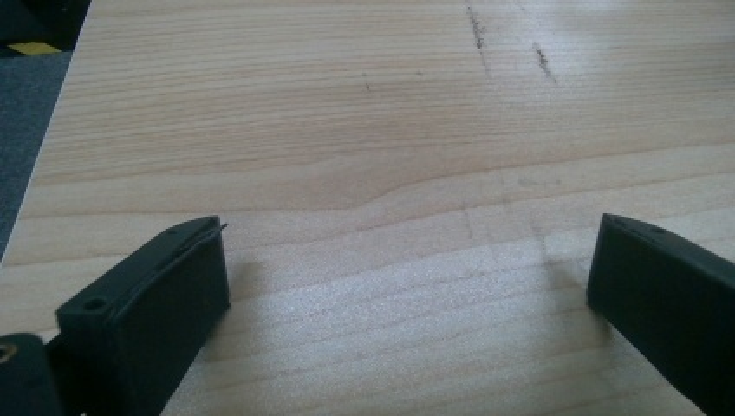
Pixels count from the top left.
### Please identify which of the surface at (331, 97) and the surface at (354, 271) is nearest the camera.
The surface at (354, 271) is the nearer one.

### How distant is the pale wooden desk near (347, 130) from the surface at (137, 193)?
Just about 2.6 inches.

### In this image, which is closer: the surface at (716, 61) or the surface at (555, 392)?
The surface at (555, 392), I think.

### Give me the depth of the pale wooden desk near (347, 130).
Roughly 4.8 inches.

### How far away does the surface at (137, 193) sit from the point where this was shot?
The depth is 4.4 inches.

